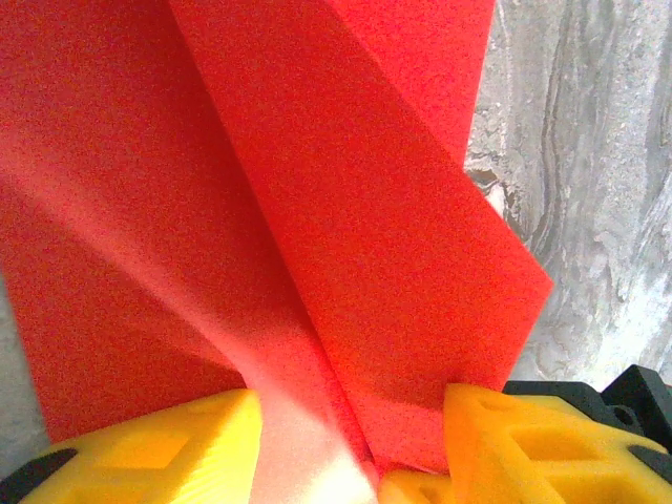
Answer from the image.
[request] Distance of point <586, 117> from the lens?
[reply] around 155 mm
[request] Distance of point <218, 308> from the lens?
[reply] around 76 mm
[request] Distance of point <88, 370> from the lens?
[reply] around 65 mm
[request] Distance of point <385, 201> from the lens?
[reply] around 73 mm
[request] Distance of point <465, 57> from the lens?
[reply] around 99 mm
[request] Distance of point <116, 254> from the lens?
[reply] around 62 mm
